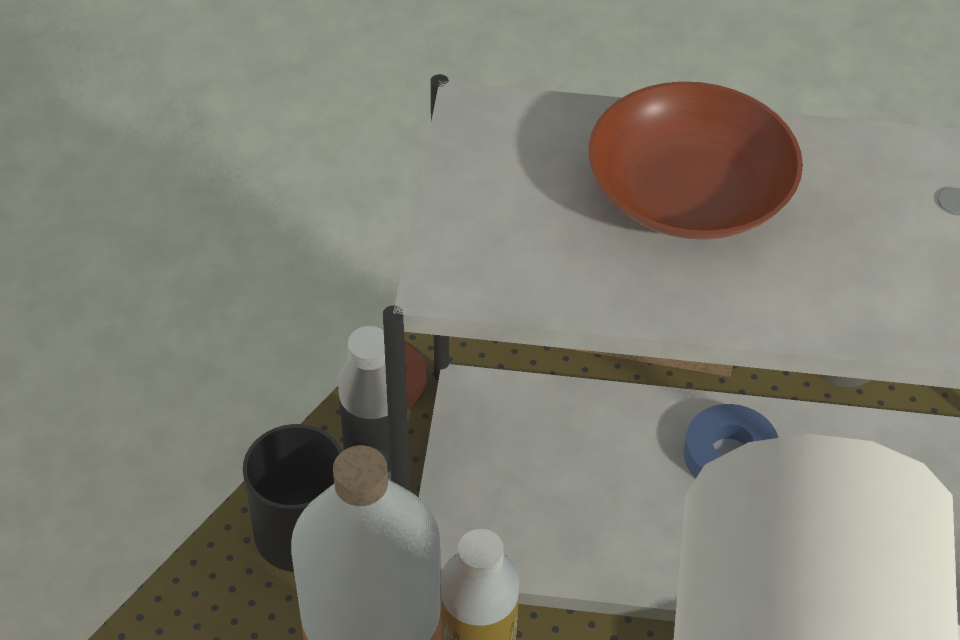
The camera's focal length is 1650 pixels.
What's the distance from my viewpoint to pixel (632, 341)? 0.963 metres
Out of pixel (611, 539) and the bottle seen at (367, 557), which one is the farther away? pixel (611, 539)
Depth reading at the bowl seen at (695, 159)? 1.047 metres
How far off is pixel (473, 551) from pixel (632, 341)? 0.207 metres
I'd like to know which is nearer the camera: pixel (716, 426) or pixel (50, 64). pixel (716, 426)
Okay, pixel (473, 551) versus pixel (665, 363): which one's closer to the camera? pixel (473, 551)
